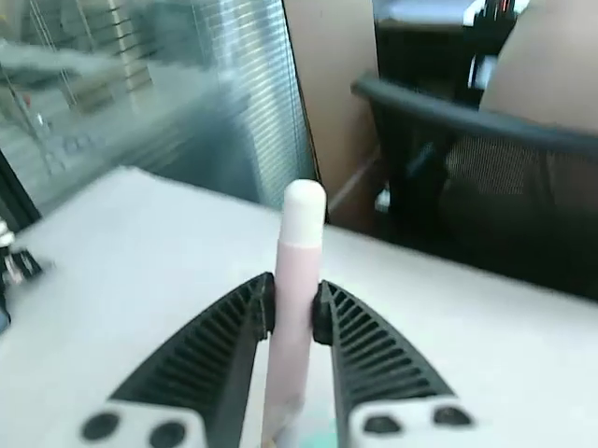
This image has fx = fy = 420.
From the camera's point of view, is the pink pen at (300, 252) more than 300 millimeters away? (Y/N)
N.
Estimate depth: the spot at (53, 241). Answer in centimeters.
About 62.4 centimeters.
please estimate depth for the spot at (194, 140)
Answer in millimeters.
About 978 millimeters.
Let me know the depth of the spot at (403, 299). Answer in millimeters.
About 497 millimeters.
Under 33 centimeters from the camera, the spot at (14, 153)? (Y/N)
N.
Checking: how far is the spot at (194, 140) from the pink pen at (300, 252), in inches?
About 35.7 inches.
